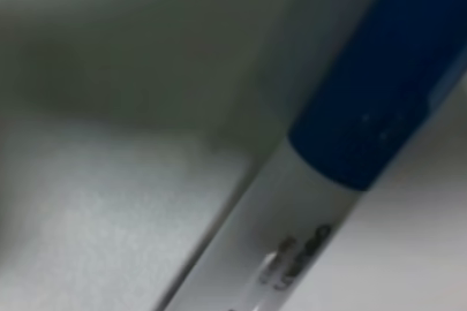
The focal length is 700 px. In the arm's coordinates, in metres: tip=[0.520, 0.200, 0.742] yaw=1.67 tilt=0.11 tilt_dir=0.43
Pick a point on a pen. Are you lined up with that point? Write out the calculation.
Pen: at (323, 204)
Spot straight below the gripper: (209, 273)
Offset right in the image ≈ 0.016 m
Offset up in the image ≈ 0.023 m
Image right, in the arm's axes = (cos(yaw), sin(yaw)) = (cos(1.67), sin(1.67)) = (-0.099, 0.995)
Image up, in the arm's axes = (-sin(yaw), cos(yaw)) = (-0.995, -0.099)
Move = offset right * image right + offset up * image up = 0.016 * (-0.099, 0.995) + 0.023 * (-0.995, -0.099) = (-0.024, 0.014) m
New position = tip + move = (0.520, 0.200) + (-0.024, 0.014) = (0.496, 0.214) m
Length of the move = sqrt((-0.024)^2 + 0.014^2) = 0.028 m
Lined up (within 0.02 m)? 0.028 >= 0.02, so no
